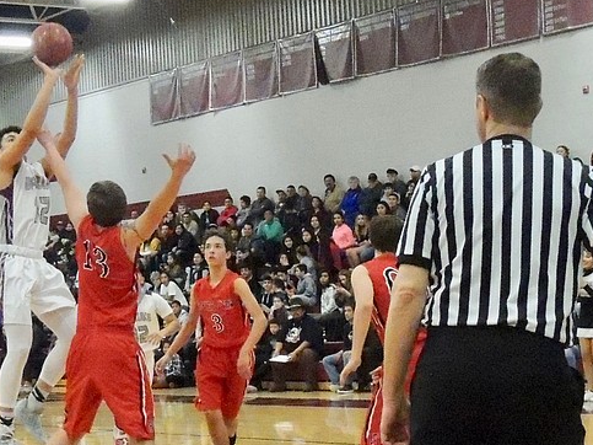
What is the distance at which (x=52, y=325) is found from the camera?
357 inches

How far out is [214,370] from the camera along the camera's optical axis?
28.8 feet

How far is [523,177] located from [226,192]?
23136 millimetres

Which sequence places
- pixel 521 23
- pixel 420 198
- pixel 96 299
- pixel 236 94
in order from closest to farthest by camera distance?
pixel 420 198 < pixel 96 299 < pixel 521 23 < pixel 236 94

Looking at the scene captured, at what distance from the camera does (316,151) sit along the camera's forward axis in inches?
966

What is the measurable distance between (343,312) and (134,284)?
1299 centimetres

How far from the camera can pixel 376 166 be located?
23362 mm

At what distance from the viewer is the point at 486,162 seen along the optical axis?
3.39 metres

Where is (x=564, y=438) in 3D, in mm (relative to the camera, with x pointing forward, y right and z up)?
(3289, 626, -505)

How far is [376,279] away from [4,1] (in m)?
23.1

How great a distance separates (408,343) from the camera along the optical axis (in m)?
3.39

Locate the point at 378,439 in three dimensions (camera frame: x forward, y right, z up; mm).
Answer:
(6316, 371, -981)

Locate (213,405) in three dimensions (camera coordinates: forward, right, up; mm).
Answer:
(8819, -531, -1158)

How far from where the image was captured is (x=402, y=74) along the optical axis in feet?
75.2

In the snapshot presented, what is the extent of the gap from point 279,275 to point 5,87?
13892mm

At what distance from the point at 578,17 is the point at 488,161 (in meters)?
17.6

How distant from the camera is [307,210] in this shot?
22.8 metres

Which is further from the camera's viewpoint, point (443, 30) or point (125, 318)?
point (443, 30)

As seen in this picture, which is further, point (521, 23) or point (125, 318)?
point (521, 23)

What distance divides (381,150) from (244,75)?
12.6 ft

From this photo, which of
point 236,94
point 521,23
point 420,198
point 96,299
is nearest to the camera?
point 420,198

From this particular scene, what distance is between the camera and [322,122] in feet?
80.1

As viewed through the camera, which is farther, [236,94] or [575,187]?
[236,94]
